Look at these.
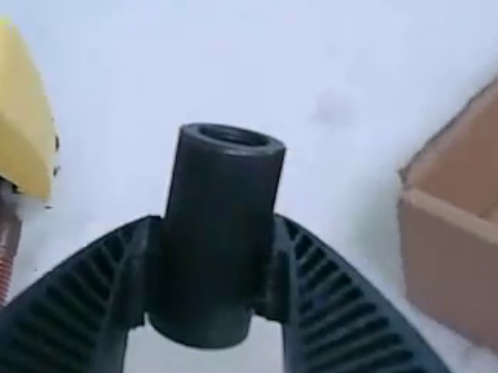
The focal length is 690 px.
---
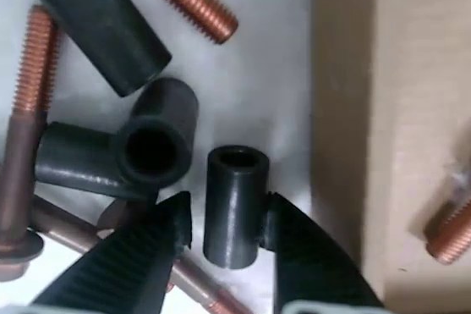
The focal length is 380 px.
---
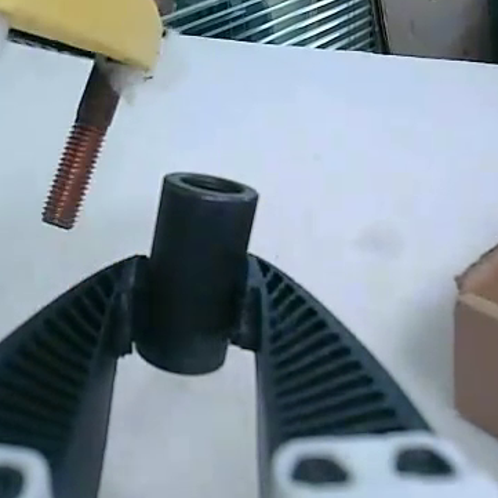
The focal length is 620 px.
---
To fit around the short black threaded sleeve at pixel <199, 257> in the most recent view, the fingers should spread 0.8 in.
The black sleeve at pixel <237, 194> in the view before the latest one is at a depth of 4.2 in.
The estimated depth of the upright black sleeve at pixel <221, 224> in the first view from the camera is 4.6 in.
